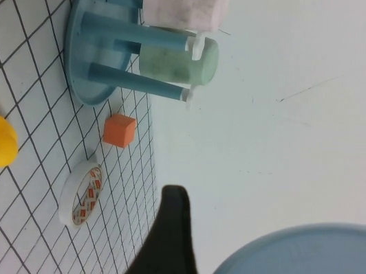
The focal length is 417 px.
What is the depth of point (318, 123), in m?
0.695
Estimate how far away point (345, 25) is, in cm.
55.7
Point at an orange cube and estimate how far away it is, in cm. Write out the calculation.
Pixel: (120, 130)
Edge pixels: (103, 126), (134, 134)
Apparent size = sqrt((134 - 103)**2 + (134 - 126)**2) = 32 px
Physical size ~ 5.0 cm
Depth = focal length * physical size / apparent size = 417 * 5.0 / 32 = 65.2 cm
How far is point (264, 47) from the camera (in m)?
0.634
